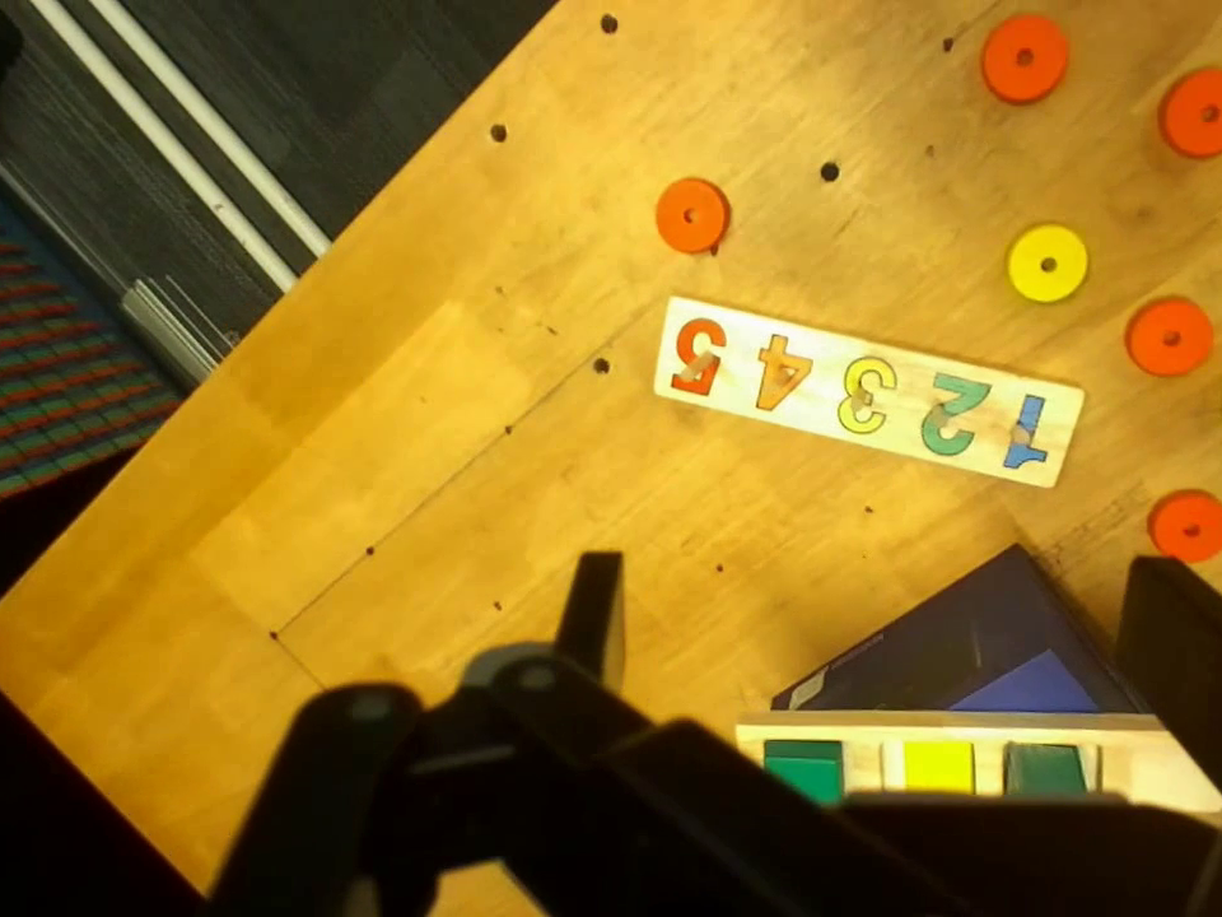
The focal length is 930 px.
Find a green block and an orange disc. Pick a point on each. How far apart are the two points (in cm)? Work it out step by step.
Green block: pixel (1040, 766), depth ≈ 38.2 cm
Orange disc: pixel (1204, 116), depth ≈ 42.5 cm
Difference in the image plane ≈ 29.6 cm
Depth difference = 42.5 − 38.2 = 4.3 cm
Total distance = √(difference in the image plane² + depth difference²) = √(29.6² + 4.3²) = 29.9 cm
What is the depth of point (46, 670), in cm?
65.7
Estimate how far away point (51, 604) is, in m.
0.639
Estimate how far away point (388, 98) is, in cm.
132.9
